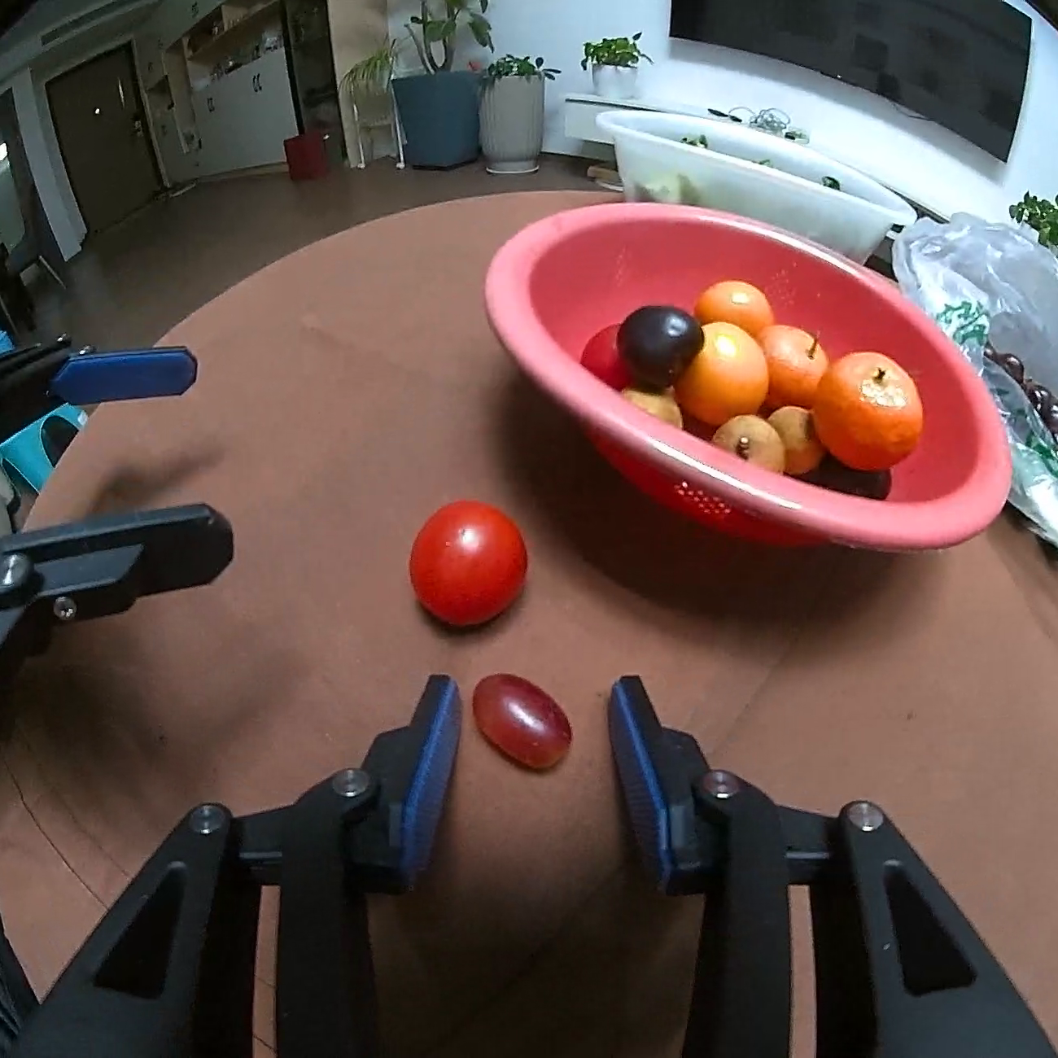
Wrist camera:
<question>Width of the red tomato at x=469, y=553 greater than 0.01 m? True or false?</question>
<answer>true</answer>
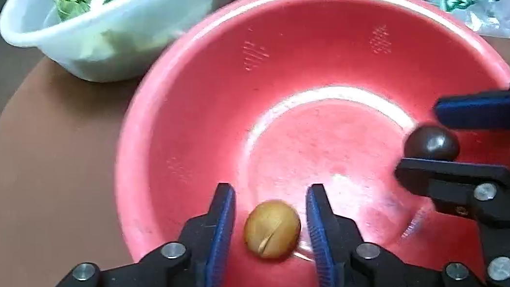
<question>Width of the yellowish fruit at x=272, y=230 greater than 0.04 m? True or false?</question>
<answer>false</answer>
